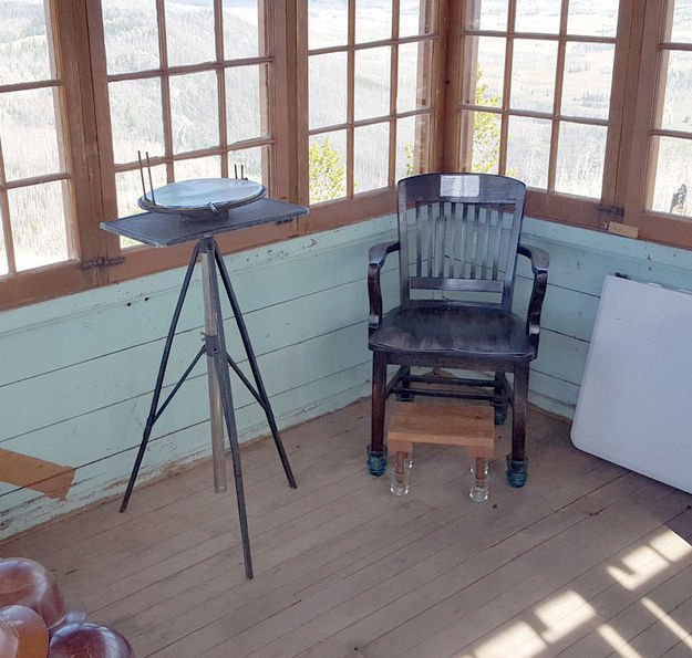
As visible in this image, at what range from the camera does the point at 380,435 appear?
369 centimetres

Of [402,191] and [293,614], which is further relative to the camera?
[402,191]

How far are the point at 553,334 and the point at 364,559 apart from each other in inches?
56.4

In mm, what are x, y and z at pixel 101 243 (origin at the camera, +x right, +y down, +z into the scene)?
(-814, -284, 3266)

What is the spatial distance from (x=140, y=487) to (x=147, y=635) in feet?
2.78

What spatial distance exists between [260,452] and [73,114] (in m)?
1.53

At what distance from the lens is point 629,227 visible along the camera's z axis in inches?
147

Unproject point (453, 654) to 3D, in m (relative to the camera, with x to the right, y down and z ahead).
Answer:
(0.31, 0.93, 2.81)

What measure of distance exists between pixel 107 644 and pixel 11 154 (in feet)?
5.02

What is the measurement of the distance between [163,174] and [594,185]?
5.47ft

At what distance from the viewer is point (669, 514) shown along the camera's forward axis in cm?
351

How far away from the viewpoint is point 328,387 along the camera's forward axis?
4.21 m

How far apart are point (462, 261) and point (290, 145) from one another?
0.83 metres

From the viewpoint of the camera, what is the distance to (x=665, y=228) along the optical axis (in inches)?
143

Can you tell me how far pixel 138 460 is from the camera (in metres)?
3.38

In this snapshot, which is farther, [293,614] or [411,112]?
[411,112]

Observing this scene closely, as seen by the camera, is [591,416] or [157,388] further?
[591,416]

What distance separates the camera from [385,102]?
4023mm

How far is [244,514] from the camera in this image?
123 inches

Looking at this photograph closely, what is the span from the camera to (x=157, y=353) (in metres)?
3.55

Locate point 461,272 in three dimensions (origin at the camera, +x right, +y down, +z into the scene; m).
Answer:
(0.46, -0.23, 3.94)
